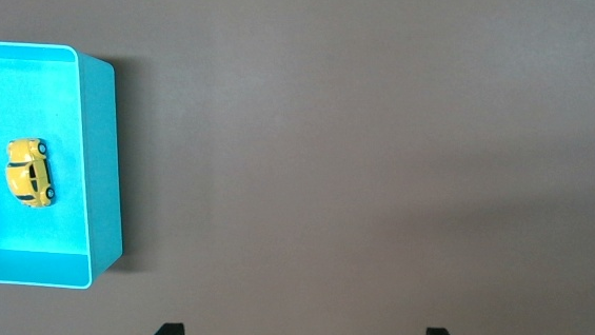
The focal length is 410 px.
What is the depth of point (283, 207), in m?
0.634
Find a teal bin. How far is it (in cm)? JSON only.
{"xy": [53, 92], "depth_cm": 61.0}
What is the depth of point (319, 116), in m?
0.606
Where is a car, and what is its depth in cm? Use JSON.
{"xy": [27, 176], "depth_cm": 59.9}
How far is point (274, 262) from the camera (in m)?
0.653
